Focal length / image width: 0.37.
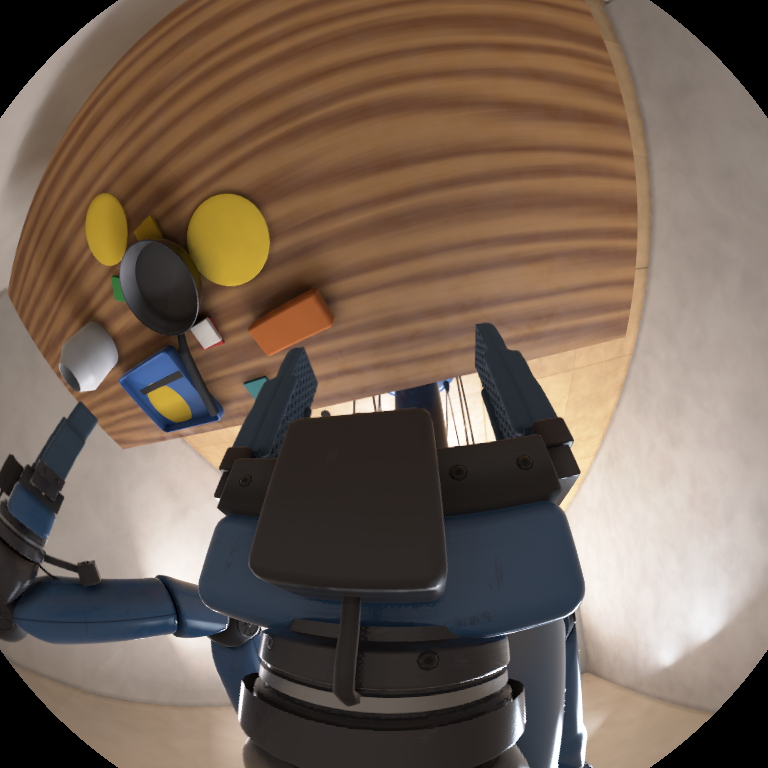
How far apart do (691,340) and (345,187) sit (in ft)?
5.229

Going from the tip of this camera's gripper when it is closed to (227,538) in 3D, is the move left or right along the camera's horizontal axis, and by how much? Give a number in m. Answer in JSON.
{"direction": "left", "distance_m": 0.045}

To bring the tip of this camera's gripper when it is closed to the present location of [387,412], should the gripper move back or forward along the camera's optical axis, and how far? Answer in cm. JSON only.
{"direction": "back", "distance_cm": 10.1}

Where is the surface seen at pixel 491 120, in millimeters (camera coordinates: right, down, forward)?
(129, -317, 215)

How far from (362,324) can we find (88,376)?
603 mm

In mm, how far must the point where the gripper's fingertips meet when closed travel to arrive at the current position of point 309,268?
271

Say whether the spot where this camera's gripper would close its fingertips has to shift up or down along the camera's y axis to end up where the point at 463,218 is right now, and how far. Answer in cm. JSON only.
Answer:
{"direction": "up", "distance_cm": 19.6}

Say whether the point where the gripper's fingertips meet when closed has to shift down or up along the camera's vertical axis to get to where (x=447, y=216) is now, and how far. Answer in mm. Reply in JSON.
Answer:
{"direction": "up", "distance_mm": 196}

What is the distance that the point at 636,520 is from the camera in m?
1.328

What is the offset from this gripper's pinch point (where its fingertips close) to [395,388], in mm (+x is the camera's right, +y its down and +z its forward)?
(17, 24, 348)

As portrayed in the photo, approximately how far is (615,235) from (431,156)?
0.997 feet

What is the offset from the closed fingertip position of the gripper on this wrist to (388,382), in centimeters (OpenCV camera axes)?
(0.4, 1.4, 33.9)

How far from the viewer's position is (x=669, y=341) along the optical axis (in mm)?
929

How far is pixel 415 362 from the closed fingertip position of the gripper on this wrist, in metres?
0.312

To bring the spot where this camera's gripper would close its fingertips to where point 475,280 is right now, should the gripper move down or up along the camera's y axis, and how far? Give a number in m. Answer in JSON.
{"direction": "up", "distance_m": 0.130}

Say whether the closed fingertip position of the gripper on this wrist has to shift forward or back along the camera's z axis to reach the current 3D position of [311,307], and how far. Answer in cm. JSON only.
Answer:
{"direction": "forward", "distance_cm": 21.4}

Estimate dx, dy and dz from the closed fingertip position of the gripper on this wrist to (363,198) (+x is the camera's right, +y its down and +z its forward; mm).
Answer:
(-29, -214, 139)

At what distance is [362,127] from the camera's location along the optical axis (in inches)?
9.18

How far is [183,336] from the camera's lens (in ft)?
1.314

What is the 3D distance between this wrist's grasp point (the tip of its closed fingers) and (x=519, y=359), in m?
0.071
